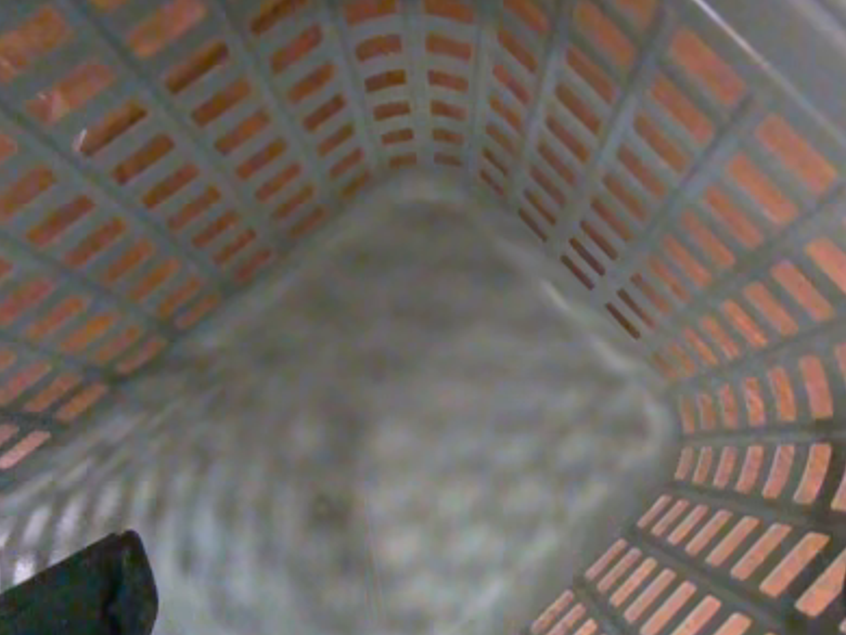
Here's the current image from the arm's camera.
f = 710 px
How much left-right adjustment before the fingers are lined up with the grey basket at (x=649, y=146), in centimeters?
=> Right by 5.0 centimeters.
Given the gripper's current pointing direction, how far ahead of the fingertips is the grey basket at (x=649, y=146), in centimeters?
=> 17.4 centimeters.
